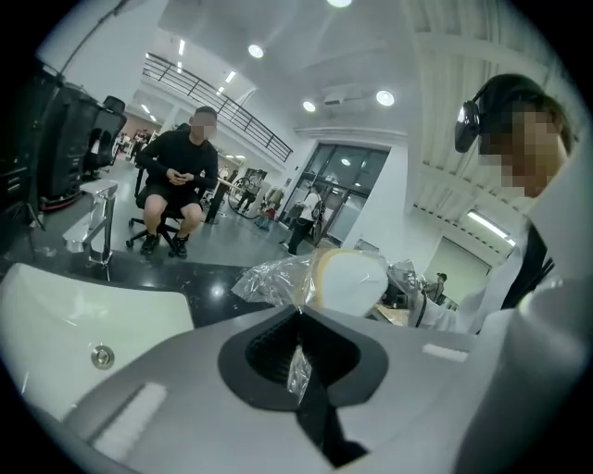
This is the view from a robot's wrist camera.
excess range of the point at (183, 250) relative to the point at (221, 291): 2.7 feet.
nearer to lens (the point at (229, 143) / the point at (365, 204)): The point at (365, 204).
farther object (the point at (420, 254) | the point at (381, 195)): The point at (381, 195).
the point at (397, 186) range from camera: 11.8 feet.
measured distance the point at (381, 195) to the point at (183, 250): 15.9 feet.
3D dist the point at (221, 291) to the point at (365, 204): 15.3 feet.
